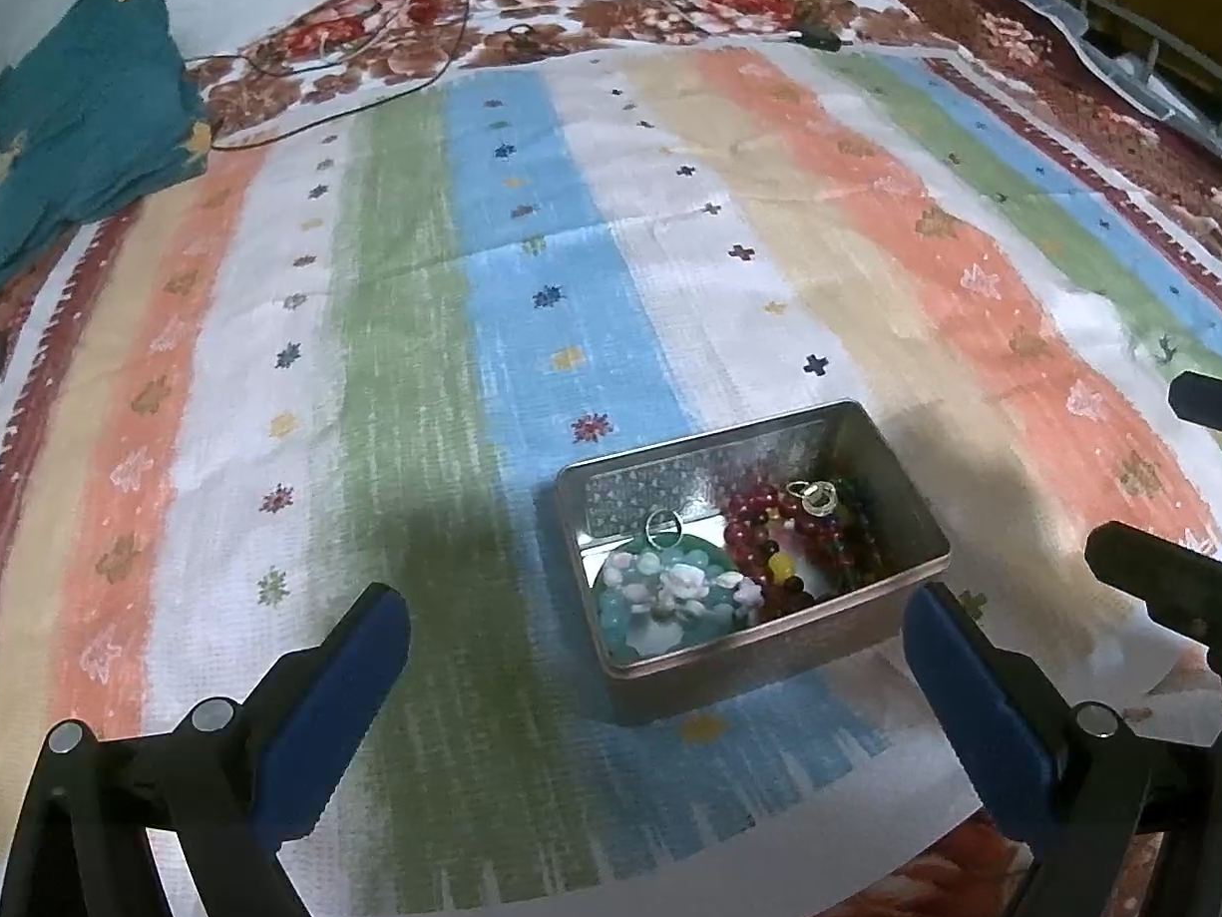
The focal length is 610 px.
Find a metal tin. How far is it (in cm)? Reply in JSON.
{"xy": [603, 499], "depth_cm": 26.6}
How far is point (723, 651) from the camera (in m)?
0.199
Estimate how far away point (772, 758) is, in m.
0.219
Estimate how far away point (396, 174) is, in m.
0.514
